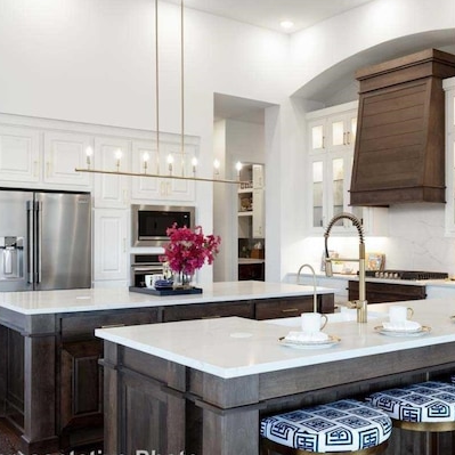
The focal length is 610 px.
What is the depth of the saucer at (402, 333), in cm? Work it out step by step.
Edges: (375, 331), (429, 331)
Real size ~ 22.3 cm
Size in the image = 429 - 375 = 54 px
Depth = focal length * real size / size in the image = 610 * 22.3 / 54 = 251.9 cm
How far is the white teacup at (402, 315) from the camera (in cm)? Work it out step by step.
Edges: (388, 314), (413, 314)
Real size ~ 10.5 cm
Size in the image = 413 - 388 = 25 px
Depth = focal length * real size / size in the image = 610 * 10.5 / 25 = 256.2 cm
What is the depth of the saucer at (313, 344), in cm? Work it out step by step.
Edges: (279, 342), (340, 342)
Real size ~ 21.8 cm
Size in the image = 340 - 279 = 61 px
Depth = focal length * real size / size in the image = 610 * 21.8 / 61 = 218.0 cm
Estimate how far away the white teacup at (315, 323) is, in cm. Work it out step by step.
Edges: (300, 322), (327, 322)
Real size ~ 10.0 cm
Size in the image = 327 - 300 = 27 px
Depth = focal length * real size / size in the image = 610 * 10.0 / 27 = 225.9 cm
